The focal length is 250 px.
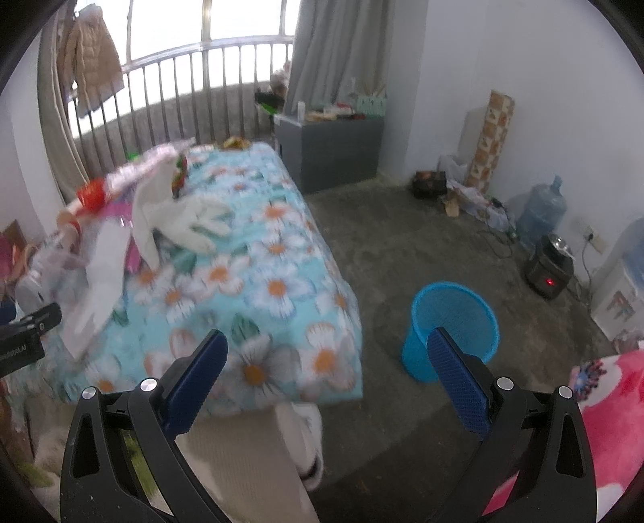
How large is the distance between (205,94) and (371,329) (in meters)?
2.354

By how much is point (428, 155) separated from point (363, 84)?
64.6 centimetres

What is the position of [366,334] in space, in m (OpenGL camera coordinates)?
(0.120, -0.217, -0.753)

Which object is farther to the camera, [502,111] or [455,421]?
[502,111]

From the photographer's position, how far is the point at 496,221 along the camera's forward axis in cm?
122.8

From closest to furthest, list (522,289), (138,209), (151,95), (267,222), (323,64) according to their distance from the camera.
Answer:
(138,209) < (267,222) < (522,289) < (323,64) < (151,95)

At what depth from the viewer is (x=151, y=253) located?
22.6 cm

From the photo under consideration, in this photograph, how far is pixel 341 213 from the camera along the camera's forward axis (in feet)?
4.025

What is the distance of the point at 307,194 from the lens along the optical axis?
1.345 meters

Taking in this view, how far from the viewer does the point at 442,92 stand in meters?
1.158

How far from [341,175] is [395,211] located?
38.7 cm

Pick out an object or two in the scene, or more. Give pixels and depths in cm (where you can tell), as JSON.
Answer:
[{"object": "white glove", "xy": [188, 225], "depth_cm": 26.3}, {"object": "cabinet", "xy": [331, 144], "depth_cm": 121.5}, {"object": "bin", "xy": [451, 330]}, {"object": "hanging jacket", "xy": [94, 56]}, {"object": "curtain", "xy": [338, 52]}]

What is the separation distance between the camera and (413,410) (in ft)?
1.890

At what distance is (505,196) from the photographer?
1329 millimetres

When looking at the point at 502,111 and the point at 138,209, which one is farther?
the point at 502,111

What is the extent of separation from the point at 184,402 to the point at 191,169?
0.476m

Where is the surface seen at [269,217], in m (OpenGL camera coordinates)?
(-0.076, 0.061, -0.309)

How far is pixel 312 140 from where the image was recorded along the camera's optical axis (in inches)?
45.02
